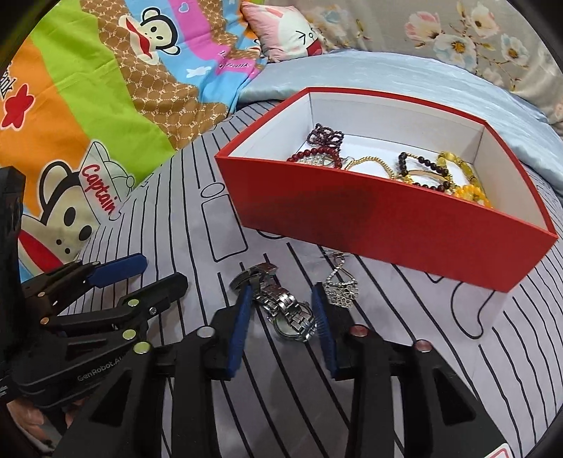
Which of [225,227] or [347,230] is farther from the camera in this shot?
[225,227]

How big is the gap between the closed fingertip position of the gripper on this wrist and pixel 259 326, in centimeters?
2.4

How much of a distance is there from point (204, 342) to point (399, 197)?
0.335 feet

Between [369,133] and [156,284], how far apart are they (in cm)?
27.1

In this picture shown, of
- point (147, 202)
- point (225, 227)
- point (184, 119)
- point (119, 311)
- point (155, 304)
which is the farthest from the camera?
point (184, 119)

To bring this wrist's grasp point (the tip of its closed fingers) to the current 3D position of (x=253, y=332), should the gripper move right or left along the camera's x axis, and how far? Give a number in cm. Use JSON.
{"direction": "left", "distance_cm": 1.9}

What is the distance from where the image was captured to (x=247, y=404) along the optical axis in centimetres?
9.4

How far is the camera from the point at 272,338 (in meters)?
0.119

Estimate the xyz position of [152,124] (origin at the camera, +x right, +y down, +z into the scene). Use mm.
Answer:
(-240, -207, 311)

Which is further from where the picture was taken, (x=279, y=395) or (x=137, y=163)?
(x=137, y=163)

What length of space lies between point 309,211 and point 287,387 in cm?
10.2

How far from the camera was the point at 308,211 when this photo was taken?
0.130 m

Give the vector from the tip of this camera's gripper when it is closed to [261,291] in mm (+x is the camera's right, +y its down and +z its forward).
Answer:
(-14, -2, 4)

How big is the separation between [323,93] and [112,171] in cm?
30.7

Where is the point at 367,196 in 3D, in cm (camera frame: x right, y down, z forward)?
(4.1, -2.0, 10.0)

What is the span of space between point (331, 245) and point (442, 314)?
0.090m

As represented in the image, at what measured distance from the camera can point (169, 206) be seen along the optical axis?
21.3 cm

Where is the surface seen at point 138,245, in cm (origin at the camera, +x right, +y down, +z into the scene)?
(-14.6, 0.9, 18.6)

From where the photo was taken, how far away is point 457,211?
79mm

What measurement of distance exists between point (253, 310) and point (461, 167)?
0.870 feet

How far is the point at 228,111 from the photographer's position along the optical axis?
0.399 metres

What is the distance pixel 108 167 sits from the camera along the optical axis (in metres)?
0.227

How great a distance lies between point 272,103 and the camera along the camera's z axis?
0.380 metres

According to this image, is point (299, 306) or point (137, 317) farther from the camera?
point (299, 306)

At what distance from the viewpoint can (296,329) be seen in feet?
0.376

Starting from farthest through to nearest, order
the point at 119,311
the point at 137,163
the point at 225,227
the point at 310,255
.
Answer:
the point at 137,163 > the point at 225,227 > the point at 310,255 > the point at 119,311

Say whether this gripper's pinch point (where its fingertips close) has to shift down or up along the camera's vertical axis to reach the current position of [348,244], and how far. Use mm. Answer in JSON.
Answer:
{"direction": "up", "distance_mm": 32}
